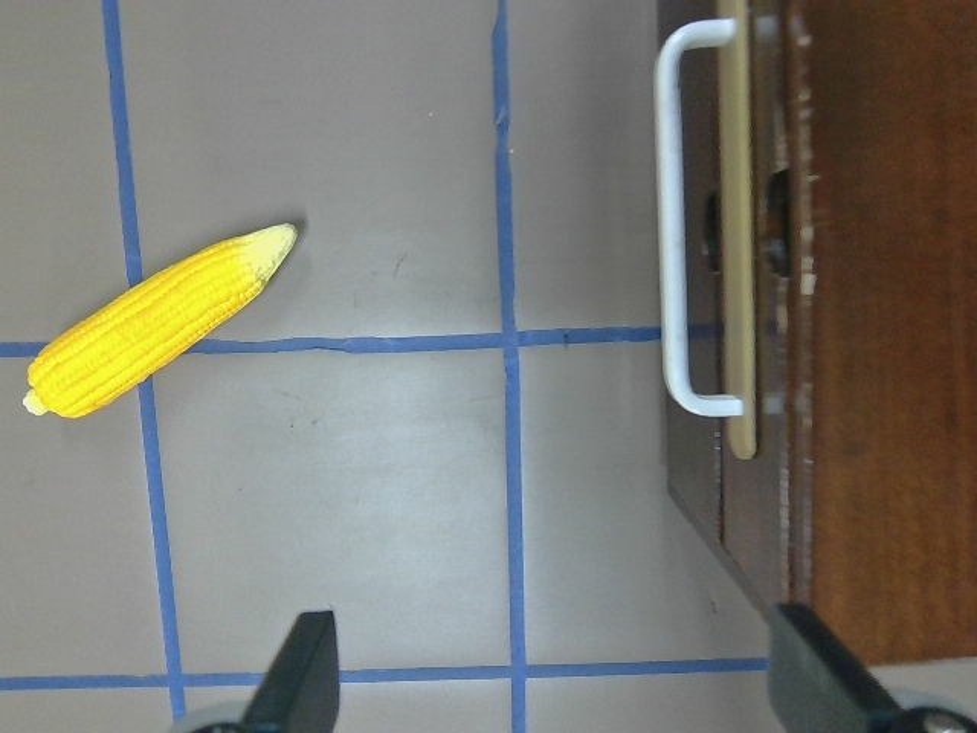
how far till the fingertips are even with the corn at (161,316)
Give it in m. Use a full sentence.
To be level with the corn at (161,316), the gripper must still advance 0.269 m.
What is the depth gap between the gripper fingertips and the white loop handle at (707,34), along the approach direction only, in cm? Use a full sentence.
To be level with the white loop handle at (707,34), the gripper must still advance 15.0 cm.
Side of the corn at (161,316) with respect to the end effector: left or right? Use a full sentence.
Relative to the gripper, the corn at (161,316) is on the left.
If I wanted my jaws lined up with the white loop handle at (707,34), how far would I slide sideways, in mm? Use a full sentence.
The lateral offset of the white loop handle at (707,34) from the gripper fingertips is 74 mm to the right.
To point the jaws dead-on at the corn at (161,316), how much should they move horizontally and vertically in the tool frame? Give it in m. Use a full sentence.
In the gripper's own frame, pointing the fingers straight at the corn at (161,316) calls for a shift of 0.212 m to the left and 0.059 m up.
